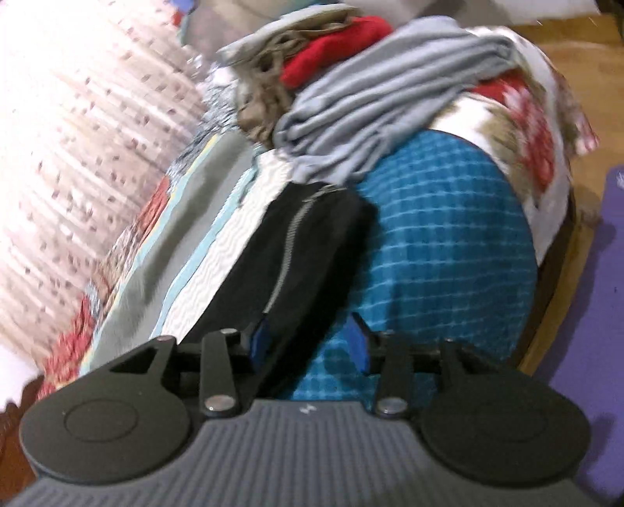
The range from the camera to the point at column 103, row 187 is 1.207 meters.
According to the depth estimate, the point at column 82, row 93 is 0.990 meters from the camera.
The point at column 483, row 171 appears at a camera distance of 0.185 meters.
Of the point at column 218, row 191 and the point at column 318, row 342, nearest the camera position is the point at column 318, row 342.
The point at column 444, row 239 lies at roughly 0.185 meters from the camera.
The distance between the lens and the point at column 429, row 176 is 0.200 meters.
